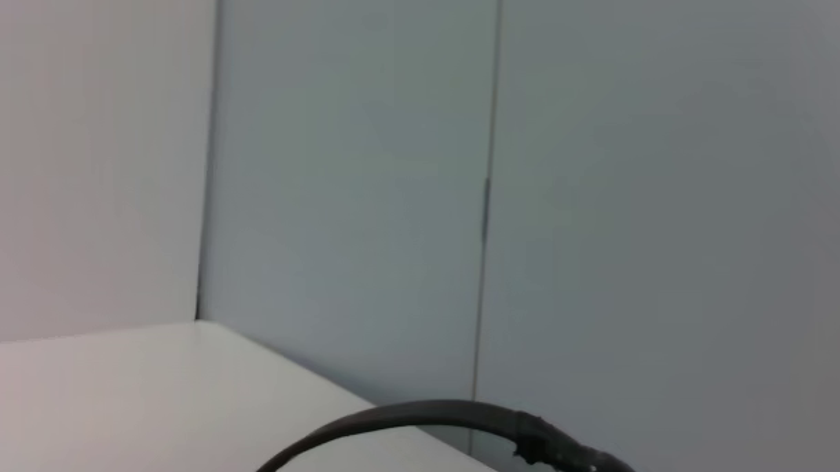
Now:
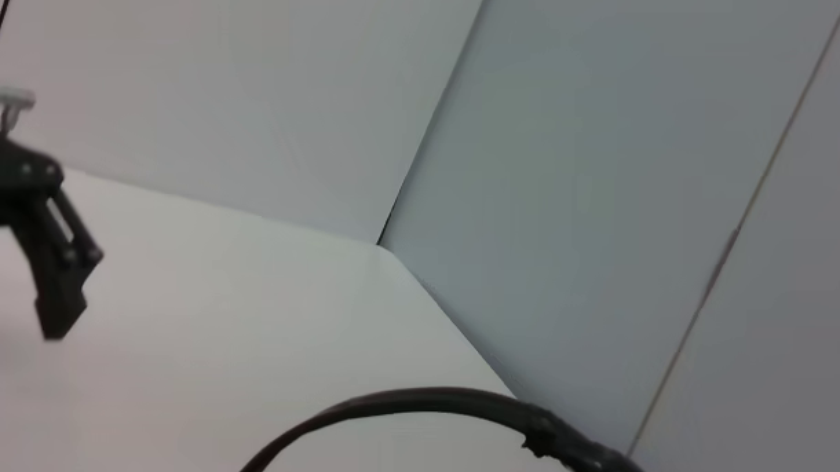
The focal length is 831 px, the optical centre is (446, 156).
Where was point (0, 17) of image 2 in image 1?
out of view
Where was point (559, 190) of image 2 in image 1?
[342, 201]
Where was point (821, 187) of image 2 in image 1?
[536, 117]
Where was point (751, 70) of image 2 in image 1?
[454, 42]
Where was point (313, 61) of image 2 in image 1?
[65, 167]
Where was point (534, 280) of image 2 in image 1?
[348, 289]
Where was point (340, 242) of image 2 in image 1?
[158, 331]
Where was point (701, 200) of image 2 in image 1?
[455, 163]
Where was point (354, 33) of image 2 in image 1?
[98, 127]
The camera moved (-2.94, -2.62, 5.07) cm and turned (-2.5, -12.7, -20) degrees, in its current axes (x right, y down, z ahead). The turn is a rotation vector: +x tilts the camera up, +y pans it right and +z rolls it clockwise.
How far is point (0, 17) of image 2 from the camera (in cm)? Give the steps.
Same point in image 1: out of view, so can't triangulate
Depth by eye: about 69.0 cm
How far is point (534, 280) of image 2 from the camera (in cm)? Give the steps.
Same point in image 1: (348, 289)
Lens distortion: small
Corrected for the turn = (348, 289) rotated by (2.5, 12.7, 20) degrees = (496, 243)
Disparity in x = 496 - 534 = -38 px
Pixels from centre = 496 - 446 = 50 px
Depth = (focal length * move right - pixels from centre * move ahead) / disparity = (831 * (-2.94) - 50 * 5.07) / (-38) = (-2443.14 - 253.5) / (-38) = -2696.64 / (-38) = 71.0 cm
